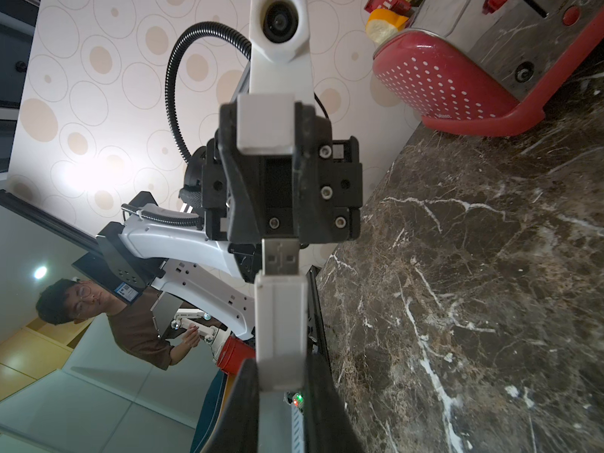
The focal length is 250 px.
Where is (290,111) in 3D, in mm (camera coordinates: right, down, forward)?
(-4, -33, 78)

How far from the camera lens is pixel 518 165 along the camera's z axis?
330mm

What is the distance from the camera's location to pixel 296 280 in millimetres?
87

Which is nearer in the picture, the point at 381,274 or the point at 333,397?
the point at 333,397

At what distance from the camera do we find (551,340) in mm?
221

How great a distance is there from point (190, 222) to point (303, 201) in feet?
0.827

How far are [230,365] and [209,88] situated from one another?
747mm

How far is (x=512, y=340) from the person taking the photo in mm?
244

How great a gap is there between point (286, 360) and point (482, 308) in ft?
0.900

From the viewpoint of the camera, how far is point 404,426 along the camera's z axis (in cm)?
29.2

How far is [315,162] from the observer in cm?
8.5

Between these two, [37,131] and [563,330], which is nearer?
[563,330]

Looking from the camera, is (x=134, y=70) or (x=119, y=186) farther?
(x=119, y=186)

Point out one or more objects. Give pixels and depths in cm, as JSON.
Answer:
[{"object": "cover", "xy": [264, 125], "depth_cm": 7.7}, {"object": "red toaster", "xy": [450, 91], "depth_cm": 34.8}, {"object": "white usb drive", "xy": [278, 313], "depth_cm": 8.8}]

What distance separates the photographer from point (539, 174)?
30.0 centimetres

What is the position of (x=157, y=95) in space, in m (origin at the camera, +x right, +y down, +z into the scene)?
(-0.387, -0.325, 0.643)

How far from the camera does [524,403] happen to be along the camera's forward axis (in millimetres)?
216

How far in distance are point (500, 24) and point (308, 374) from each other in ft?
1.271
